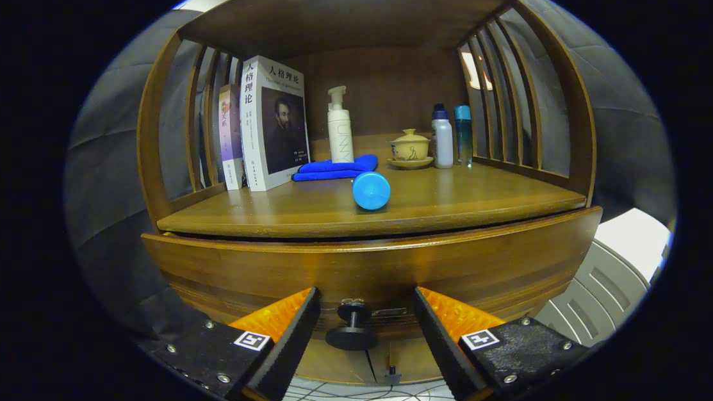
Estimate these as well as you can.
Measured from the camera, the saucer seen at (410,164) is 36 cm away.
Looking at the closed drawer seen at (366,270) and the white pump bottle seen at (339,126), what sits nearer the lens is the closed drawer.
Given the blue cylinder seen at (371,191) and the spot at pixel (296,145), the farther one from the lens is the spot at pixel (296,145).
Of the wooden countertop seen at (462,209) and the folded blue cloth seen at (334,168), the one farther from the camera is the folded blue cloth.
The distance separating the white pump bottle seen at (339,126) and the saucer seen at (410,164) is roughly 15 cm.
The camera sees the spot at pixel (368,141) at a depth of 47 cm.
Along the camera's viewing axis, the spot at pixel (506,178) is 24 cm out.
